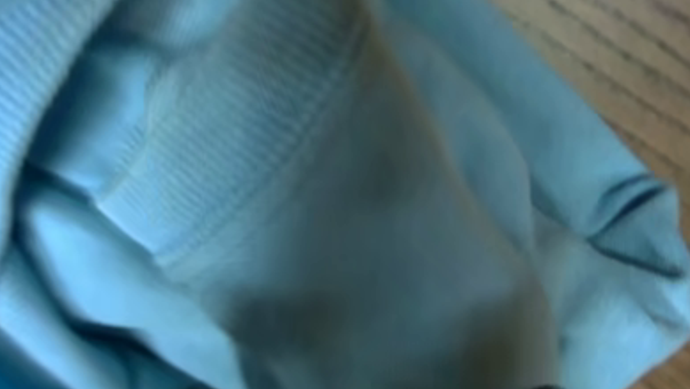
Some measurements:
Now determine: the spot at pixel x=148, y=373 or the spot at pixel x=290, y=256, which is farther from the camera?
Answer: spot at pixel x=148, y=373
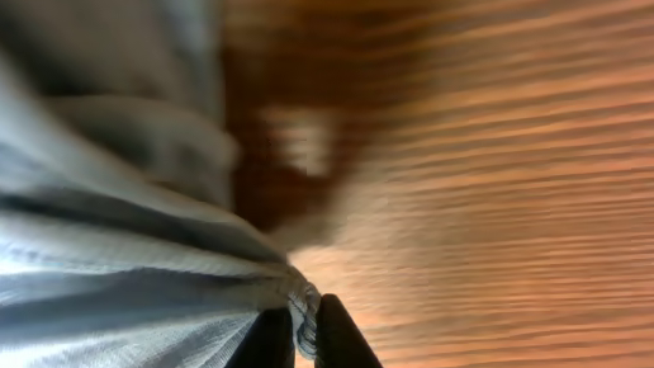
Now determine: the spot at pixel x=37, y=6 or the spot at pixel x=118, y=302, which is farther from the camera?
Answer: spot at pixel x=118, y=302
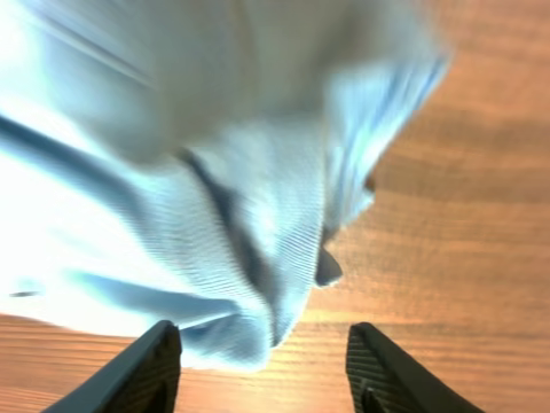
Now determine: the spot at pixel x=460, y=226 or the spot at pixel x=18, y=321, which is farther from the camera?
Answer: spot at pixel x=18, y=321
